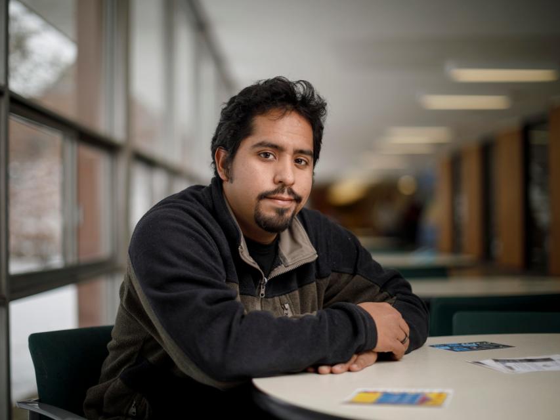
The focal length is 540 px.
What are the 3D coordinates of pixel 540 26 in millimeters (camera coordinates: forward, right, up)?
(6020, 2884, 2032)

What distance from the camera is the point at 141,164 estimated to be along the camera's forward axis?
472cm

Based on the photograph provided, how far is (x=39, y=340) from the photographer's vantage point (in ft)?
4.80

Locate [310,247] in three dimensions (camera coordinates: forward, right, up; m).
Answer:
(1.71, 0.10, -0.12)

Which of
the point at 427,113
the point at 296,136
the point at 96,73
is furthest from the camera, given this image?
the point at 427,113

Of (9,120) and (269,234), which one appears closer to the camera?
(269,234)

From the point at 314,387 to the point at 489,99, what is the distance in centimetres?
747

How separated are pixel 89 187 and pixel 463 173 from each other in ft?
43.7

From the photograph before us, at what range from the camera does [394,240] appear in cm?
1900

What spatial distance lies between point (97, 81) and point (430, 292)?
2705mm

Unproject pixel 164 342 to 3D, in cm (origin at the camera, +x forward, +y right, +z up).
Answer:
(128, -28, -32)

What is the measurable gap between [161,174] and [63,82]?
2.35 meters

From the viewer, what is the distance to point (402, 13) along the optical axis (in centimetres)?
578

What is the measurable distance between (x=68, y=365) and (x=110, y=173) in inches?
108

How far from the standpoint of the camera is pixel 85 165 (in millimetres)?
3647

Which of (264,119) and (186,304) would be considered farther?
(264,119)

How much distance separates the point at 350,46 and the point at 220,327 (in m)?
5.92

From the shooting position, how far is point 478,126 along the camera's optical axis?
12048 mm

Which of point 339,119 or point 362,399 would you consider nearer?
point 362,399

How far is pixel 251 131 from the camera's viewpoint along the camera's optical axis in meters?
1.64

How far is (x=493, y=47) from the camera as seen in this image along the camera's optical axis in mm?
6588

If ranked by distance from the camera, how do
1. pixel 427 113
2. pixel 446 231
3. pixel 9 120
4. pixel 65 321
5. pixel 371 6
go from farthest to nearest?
1. pixel 446 231
2. pixel 427 113
3. pixel 371 6
4. pixel 65 321
5. pixel 9 120

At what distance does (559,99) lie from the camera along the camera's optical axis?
381 inches
